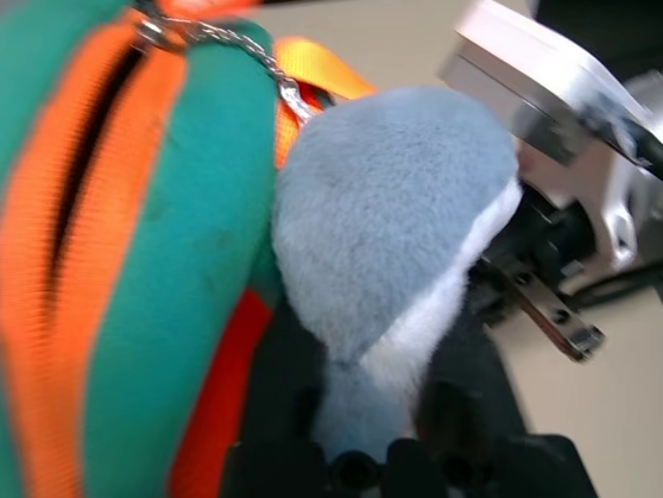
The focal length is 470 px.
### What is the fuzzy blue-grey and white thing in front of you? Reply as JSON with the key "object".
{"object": "plush toy"}

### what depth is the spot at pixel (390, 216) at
9.7 cm

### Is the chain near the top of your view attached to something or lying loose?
The chain is attached to a metal ring or zipper pull on the green and orange item.

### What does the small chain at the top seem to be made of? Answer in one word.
Metal

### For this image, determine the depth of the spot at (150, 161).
11.1 cm

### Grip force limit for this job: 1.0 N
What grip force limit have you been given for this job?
1.0 N

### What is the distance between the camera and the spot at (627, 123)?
13.9 cm

